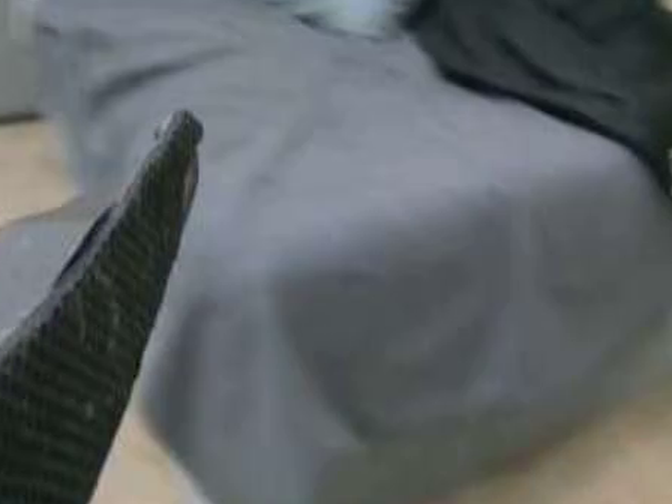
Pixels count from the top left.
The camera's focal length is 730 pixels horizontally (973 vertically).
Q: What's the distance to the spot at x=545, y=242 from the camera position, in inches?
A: 28.8
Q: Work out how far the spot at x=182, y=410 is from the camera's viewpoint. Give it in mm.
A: 647
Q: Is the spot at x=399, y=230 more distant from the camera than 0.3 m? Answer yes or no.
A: Yes.
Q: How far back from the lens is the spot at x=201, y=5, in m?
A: 1.400
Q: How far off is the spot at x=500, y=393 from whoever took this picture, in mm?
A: 746
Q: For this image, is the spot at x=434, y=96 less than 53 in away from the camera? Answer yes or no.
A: Yes.
